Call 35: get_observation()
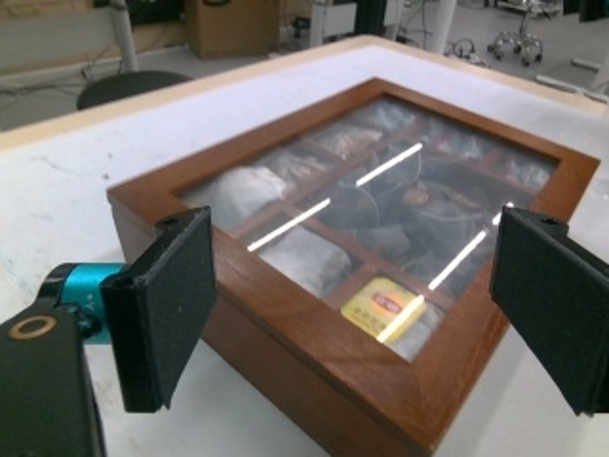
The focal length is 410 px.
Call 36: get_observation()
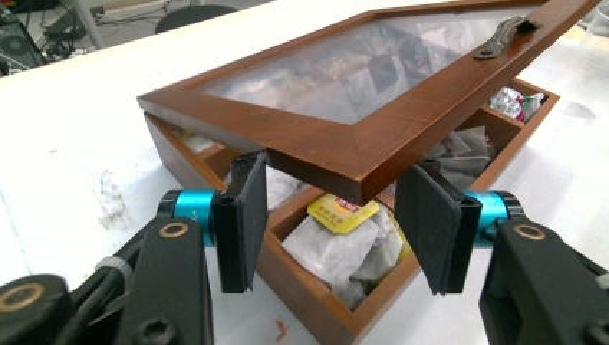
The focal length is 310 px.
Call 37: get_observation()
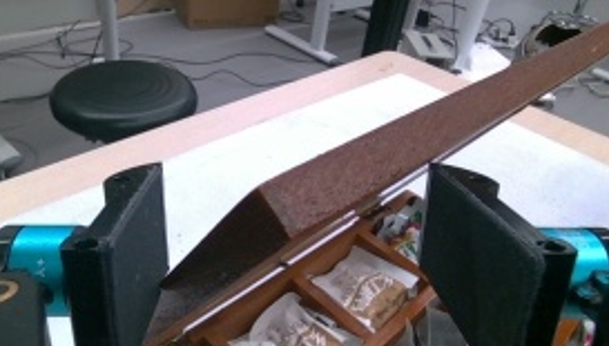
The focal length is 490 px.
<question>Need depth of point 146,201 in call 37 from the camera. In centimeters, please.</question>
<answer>9.3 centimetres</answer>
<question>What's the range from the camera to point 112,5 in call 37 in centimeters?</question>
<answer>176.6 centimetres</answer>
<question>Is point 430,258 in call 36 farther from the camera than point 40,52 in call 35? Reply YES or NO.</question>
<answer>NO</answer>
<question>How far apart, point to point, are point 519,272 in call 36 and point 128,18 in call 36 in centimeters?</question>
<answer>254.7 centimetres</answer>
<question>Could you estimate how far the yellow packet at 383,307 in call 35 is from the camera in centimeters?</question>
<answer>18.1 centimetres</answer>
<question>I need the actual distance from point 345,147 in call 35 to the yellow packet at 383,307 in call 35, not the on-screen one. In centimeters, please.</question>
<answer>14.3 centimetres</answer>
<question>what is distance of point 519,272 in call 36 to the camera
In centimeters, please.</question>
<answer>6.1 centimetres</answer>
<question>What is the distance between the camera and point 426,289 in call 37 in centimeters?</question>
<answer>28.9 centimetres</answer>
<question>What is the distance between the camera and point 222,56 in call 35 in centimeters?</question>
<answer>252.6 centimetres</answer>
